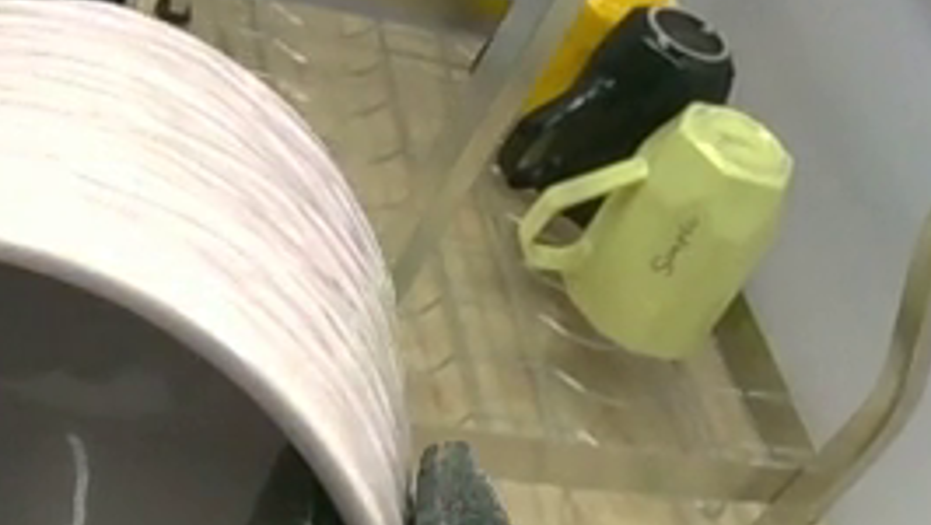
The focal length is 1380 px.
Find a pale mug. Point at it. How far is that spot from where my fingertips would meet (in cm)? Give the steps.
Where the fingertips would meet: at (380, 465), depth ≈ 15.0 cm
Pale mug: at (684, 232), depth ≈ 65.7 cm
Forward = object depth − fingertip depth = 65.7 − 15.0 = 50.7 cm
Right of the fingertips ≈ 14.1 cm
Down from the fingertips ≈ -5.7 cm
Distance = √(forward² + right² + down²) = √(50.7² + 14.1² + (-5.7)²) = 52.9 cm
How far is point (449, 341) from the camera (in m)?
0.73
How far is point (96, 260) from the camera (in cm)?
10.6
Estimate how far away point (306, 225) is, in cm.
14.2
